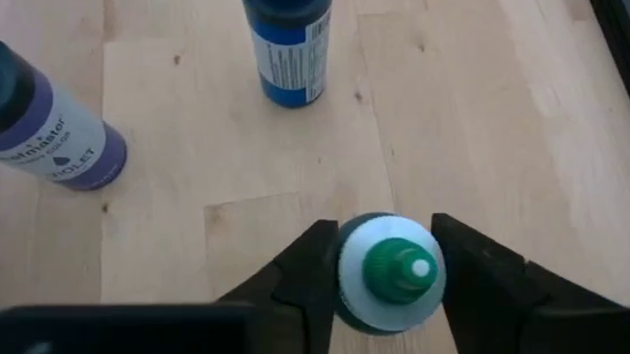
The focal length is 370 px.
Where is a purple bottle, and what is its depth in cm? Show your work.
Pixel: (43, 117)
Edge pixels: (3, 162), (61, 88)
Apparent size = √((61 − 3)² + (162 − 88)²) = 94 px
Physical size ≈ 3.1 cm
Depth = focal length × physical size ÷ apparent size = 370 × 3.1 ÷ 94 = 12.2 cm
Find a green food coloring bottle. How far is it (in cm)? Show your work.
Pixel: (391, 272)
Edge pixels: (390, 333), (393, 214)
Apparent size = √((393 − 390)² + (333 − 214)²) = 119 px
Physical size ≈ 2.7 cm
Depth = focal length × physical size ÷ apparent size = 370 × 2.7 ÷ 119 = 8.4 cm
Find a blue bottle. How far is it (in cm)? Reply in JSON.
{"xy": [286, 30], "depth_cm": 13.6}
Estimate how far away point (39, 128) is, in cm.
12.7
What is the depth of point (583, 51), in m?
0.23
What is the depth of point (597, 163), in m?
0.20
